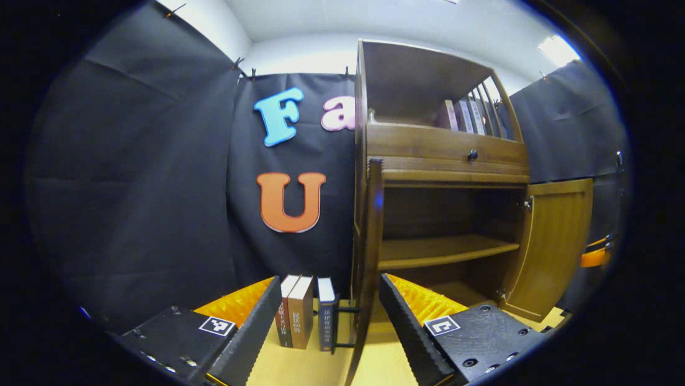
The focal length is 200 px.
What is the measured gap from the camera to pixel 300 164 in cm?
85.3

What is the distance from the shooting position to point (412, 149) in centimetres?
41.6

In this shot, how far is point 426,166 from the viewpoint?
16.35 inches

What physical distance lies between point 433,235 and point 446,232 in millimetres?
99

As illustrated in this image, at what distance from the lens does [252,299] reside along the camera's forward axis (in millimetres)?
102

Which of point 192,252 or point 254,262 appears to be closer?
point 192,252

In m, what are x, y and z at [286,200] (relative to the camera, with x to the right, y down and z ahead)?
(-0.242, 0.037, 0.841)

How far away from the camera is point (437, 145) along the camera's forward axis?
419 mm

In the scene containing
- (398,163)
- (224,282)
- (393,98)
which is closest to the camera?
(398,163)

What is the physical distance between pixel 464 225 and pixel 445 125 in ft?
1.620

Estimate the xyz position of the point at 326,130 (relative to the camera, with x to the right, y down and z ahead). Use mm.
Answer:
(-74, -327, 869)

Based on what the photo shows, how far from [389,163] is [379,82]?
21.45 inches

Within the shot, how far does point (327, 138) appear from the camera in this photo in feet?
2.846

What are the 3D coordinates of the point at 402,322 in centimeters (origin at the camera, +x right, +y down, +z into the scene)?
(3.6, 8.6, 8.9)

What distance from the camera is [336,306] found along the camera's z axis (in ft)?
1.309

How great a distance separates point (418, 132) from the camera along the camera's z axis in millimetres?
421

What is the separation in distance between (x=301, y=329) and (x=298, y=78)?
47.27 inches

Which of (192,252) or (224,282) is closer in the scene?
(192,252)

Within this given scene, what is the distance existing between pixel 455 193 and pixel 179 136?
1.105 metres

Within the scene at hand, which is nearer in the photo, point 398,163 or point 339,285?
point 398,163

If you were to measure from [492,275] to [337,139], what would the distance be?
36.71 inches

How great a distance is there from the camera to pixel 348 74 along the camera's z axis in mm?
906

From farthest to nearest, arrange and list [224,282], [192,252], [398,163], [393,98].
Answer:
1. [393,98]
2. [224,282]
3. [192,252]
4. [398,163]
